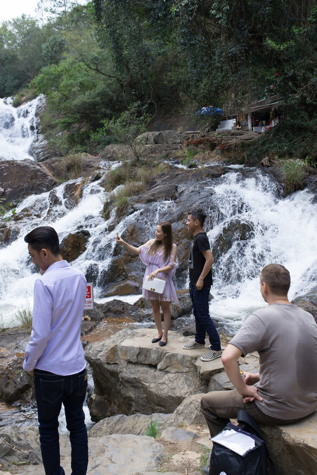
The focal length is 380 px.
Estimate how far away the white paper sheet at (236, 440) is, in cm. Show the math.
Edges: (210, 438), (255, 446)
Real span ≈ 25.6 cm
Span in the image = sqrt((255 - 210)^2 + (446 - 438)^2) = 46 px
Depth = focal length * real span / span in the image = 380 * 25.6 / 46 = 211.5 cm
